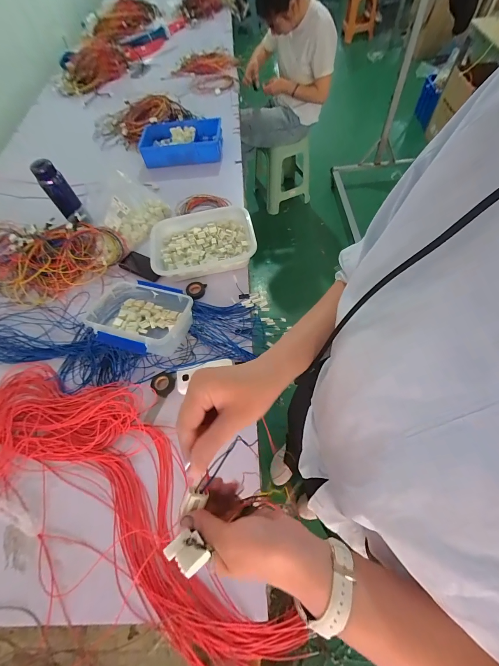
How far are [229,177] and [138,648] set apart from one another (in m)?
1.43

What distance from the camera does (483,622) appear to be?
16.5 cm

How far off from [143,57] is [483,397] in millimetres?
2385

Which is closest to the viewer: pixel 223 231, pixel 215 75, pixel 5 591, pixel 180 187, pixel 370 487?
pixel 370 487

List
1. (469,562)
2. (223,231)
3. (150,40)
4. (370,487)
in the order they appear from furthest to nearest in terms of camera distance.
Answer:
(150,40) → (223,231) → (370,487) → (469,562)

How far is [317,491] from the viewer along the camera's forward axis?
1.213 feet

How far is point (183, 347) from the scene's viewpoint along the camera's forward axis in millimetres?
762

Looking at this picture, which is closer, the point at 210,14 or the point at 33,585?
the point at 33,585

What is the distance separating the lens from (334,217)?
203.2 cm

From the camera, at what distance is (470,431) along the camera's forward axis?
0.17m

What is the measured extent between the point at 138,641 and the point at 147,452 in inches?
12.59

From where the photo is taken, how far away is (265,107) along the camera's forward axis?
1576 mm

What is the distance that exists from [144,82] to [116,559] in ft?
7.32

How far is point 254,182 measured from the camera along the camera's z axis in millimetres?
1908

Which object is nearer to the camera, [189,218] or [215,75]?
[189,218]

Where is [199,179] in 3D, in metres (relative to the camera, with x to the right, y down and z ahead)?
(-0.206, -0.632, 1.140)

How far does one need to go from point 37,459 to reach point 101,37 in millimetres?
2340

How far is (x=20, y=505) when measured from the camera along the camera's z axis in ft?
1.95

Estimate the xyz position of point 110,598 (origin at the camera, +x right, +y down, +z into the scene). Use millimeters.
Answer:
(-269, 514, 530)

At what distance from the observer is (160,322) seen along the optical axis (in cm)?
77.0

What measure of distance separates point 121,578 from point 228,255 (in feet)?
2.71

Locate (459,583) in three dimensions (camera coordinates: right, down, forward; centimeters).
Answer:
(13.1, 15.6, 17.1)

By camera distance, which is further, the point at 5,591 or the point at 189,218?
the point at 189,218
